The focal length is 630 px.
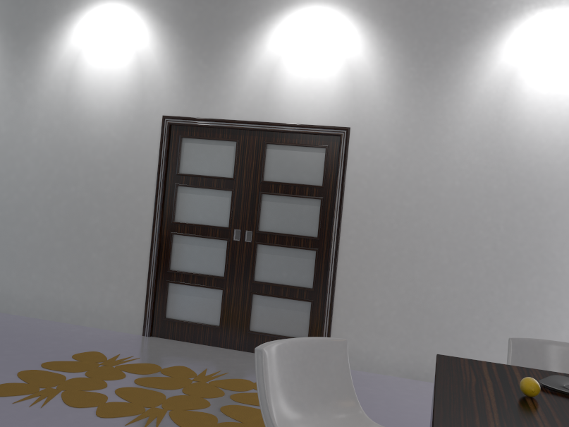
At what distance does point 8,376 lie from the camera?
435 cm

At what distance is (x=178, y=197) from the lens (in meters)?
5.80

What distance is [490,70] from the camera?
507 centimetres

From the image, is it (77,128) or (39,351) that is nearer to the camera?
(39,351)

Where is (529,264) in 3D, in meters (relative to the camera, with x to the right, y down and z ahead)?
(1.96, 0.40, 5.01)

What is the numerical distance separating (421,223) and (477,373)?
2738mm

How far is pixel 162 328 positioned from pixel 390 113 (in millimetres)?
2840

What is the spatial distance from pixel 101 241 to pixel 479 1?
399 cm

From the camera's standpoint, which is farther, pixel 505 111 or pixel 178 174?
pixel 178 174

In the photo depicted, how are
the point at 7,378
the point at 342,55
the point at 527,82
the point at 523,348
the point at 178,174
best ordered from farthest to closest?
the point at 178,174 → the point at 342,55 → the point at 527,82 → the point at 7,378 → the point at 523,348

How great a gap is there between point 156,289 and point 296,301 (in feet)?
4.40

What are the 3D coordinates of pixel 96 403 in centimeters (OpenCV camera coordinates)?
(-119, 120, 399)

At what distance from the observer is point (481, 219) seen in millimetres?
5102

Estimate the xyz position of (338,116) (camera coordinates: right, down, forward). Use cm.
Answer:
(47, -84, 539)

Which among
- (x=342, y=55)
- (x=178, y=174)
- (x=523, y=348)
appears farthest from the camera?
(x=178, y=174)

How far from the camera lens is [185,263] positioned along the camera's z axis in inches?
228

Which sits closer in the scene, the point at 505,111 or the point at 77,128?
the point at 505,111

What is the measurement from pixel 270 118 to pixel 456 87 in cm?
161

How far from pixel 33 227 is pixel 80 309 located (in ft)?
3.10

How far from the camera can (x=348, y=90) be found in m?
5.37

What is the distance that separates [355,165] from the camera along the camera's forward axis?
17.6 ft

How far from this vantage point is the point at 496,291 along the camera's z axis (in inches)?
200

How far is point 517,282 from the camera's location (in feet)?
16.5
